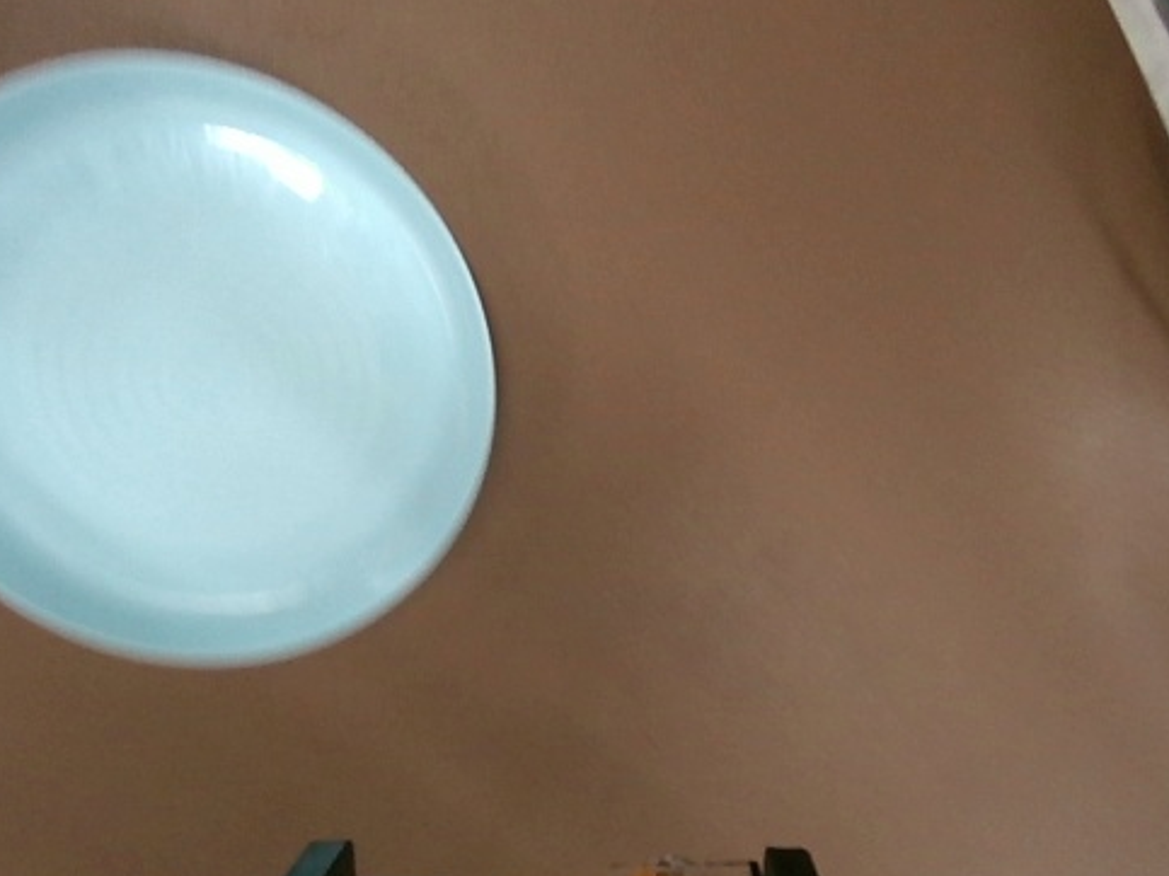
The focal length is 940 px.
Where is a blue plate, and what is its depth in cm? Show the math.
Pixel: (168, 339)
Opposite edges: (170, 54), (170, 661)
Span in pixels = 661 − 54 = 607 px
Actual span ≈ 18.8 cm
Distance = focal length × actual span ÷ span in pixels = 940 × 18.8 ÷ 607 = 29.1 cm
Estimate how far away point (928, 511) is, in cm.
38.4
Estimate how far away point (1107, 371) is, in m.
0.381
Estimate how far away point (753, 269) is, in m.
0.335
